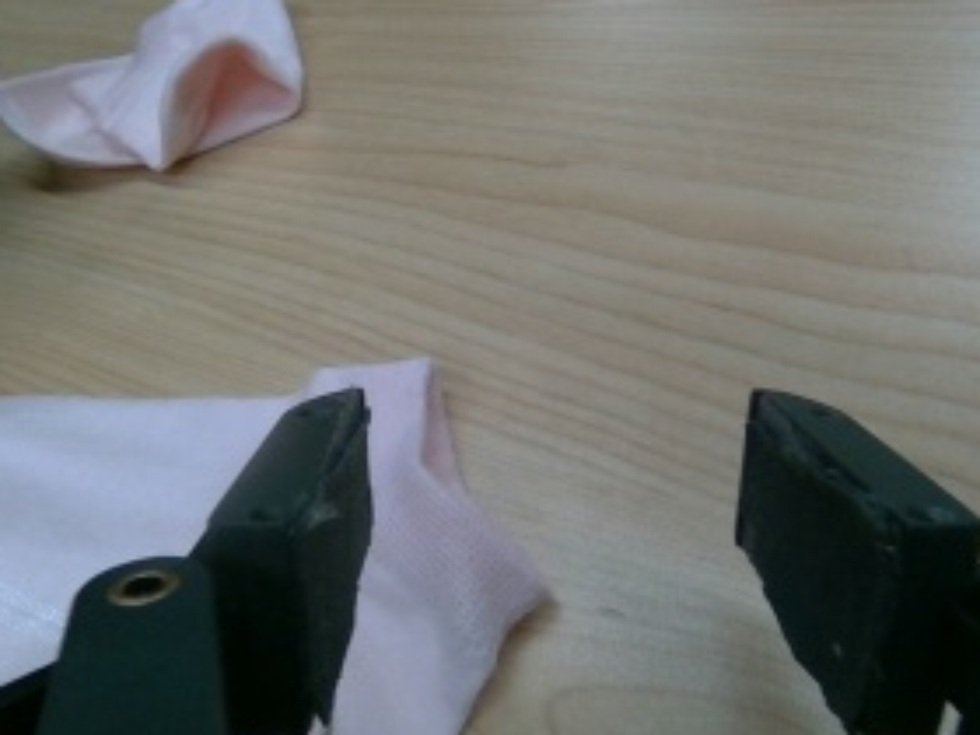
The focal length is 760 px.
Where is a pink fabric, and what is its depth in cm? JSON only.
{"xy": [148, 106], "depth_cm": 25.8}
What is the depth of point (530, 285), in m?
0.184
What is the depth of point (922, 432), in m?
0.139
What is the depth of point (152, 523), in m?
0.161
